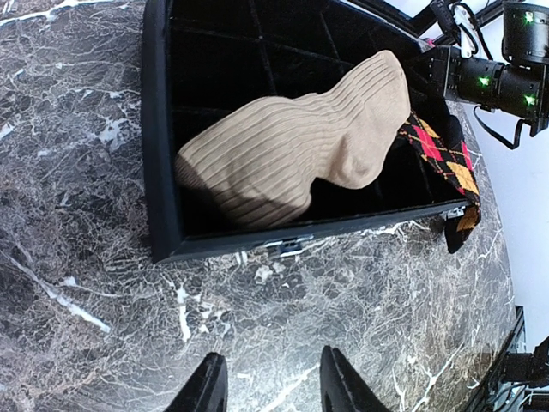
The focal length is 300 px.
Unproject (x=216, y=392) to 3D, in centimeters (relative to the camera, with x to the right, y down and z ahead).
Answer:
(-1.4, 5.3, 7.2)

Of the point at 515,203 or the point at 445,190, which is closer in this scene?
the point at 445,190

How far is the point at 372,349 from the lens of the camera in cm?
26.2

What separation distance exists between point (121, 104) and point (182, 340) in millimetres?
183

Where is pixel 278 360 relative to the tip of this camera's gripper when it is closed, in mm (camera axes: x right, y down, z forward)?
(7, 70, 124)

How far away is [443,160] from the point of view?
29.3cm

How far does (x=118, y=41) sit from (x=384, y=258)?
340mm

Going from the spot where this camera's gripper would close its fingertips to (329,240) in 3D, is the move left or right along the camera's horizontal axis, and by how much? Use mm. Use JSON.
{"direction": "right", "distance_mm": 55}

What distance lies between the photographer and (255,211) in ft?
0.549

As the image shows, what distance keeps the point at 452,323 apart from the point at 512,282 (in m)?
0.348

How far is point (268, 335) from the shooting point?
0.216m

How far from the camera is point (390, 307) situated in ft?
0.940

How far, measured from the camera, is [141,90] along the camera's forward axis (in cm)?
20.5

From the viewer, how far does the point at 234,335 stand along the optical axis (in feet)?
0.670

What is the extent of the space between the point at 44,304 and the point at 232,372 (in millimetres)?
142

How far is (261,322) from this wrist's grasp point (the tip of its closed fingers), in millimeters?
131

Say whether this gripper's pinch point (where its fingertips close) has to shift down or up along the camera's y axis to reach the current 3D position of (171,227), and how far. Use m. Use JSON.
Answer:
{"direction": "up", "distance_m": 0.043}

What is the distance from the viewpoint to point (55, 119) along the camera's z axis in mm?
175

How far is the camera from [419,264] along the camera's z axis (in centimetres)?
32.5

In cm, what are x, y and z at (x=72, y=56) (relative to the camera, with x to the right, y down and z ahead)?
(-16.4, -12.7, 18.9)

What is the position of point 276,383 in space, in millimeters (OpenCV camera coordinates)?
(8, 141, 209)

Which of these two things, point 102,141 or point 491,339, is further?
point 491,339

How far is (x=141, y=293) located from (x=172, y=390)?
7.3 centimetres

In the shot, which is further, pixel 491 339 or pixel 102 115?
pixel 491 339

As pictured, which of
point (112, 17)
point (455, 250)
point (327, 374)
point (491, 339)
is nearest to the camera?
point (327, 374)

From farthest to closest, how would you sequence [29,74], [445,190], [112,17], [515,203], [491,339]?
[515,203], [491,339], [445,190], [112,17], [29,74]

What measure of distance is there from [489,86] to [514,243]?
1.596ft
